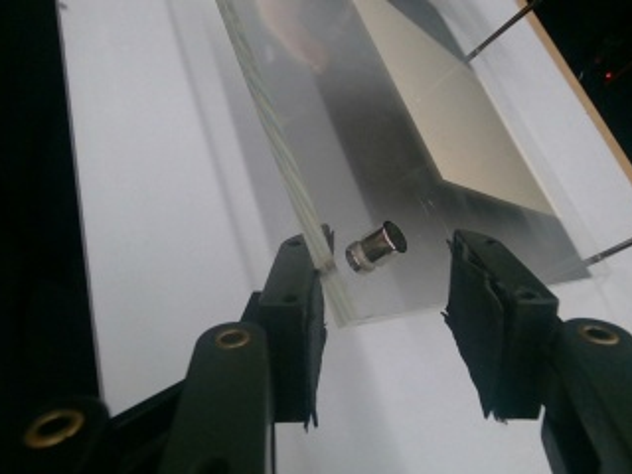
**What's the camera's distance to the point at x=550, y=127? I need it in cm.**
40.7cm.

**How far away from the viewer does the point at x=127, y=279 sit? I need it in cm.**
16.7cm.

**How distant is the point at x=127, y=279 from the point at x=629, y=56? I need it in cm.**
215.4cm.

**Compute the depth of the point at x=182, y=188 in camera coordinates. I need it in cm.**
19.6cm.

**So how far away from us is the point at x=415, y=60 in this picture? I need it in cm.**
33.7cm.

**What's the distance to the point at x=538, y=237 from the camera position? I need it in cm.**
30.6cm.

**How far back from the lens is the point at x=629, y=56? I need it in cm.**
165.6cm.

